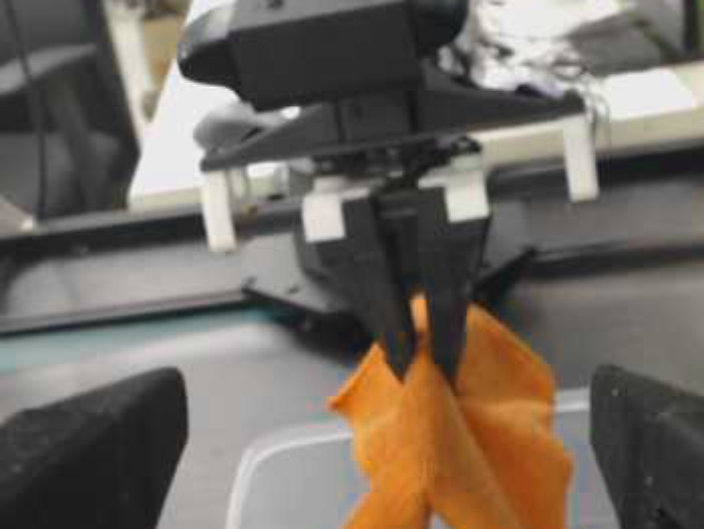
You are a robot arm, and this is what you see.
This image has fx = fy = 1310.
1. How far into the scene is point x=437, y=270, counting from the camera?
0.45 m.
2. What's the distance from my viewpoint to the towel @ x=461, y=441?
0.41 m.
3. What depth does the camera see point x=423, y=87 at?
0.48 m.
